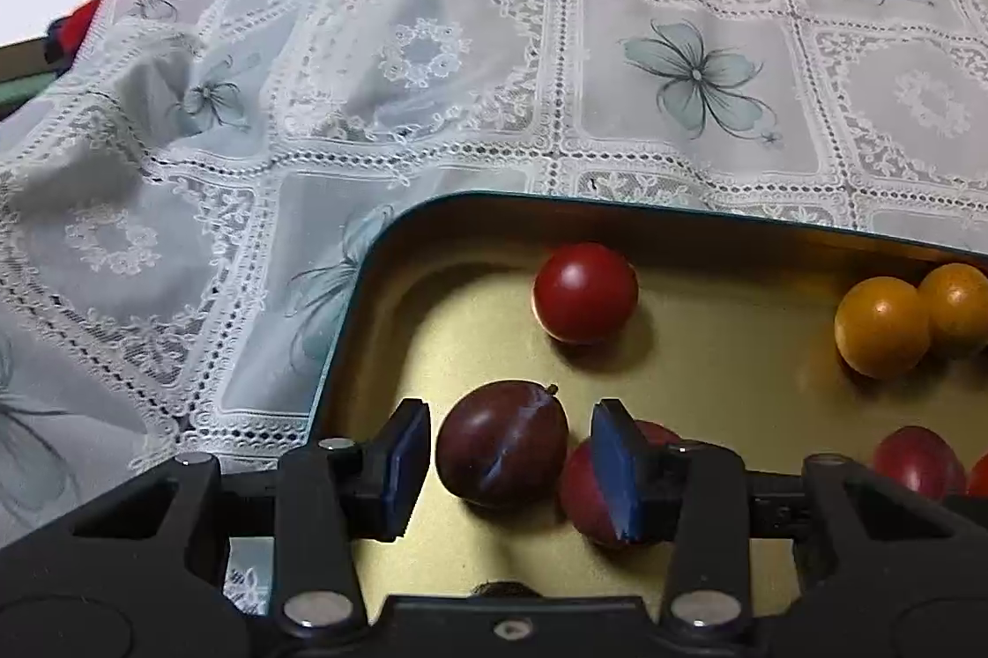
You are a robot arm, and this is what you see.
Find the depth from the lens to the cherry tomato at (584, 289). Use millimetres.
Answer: Approximately 213 mm.
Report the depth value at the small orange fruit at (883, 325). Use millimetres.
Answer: Approximately 205 mm.
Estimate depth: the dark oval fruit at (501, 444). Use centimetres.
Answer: Approximately 17.7 cm.
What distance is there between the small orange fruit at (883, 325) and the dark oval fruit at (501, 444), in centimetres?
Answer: Approximately 14.0 cm.
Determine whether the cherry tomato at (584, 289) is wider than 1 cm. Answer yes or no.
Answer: Yes.
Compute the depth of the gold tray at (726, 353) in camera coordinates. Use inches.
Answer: Approximately 9.1 in.
